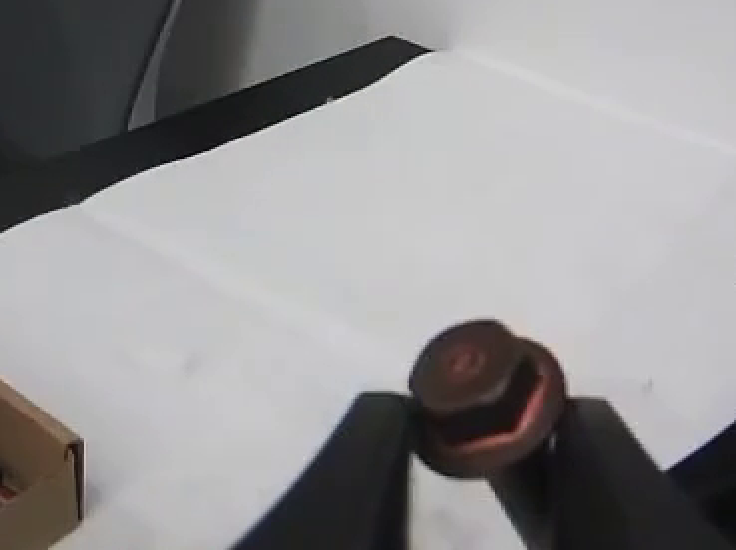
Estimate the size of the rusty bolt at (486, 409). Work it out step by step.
Actual size ≈ 1.8 cm
Edges: (486, 321), (486, 475)
Size in pixels = 475 - 321 = 154 px
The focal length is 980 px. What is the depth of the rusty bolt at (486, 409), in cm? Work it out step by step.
Depth = focal length × actual size / size in pixels = 980 × 1.8 / 154 = 11.5 cm
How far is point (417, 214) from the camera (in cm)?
62.0
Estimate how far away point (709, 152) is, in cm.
74.5
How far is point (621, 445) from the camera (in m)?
0.101
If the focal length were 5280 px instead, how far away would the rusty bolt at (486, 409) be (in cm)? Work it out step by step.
Depth = focal length × actual size / size in pixels = 5280 × 1.8 / 154 = 61.7 cm
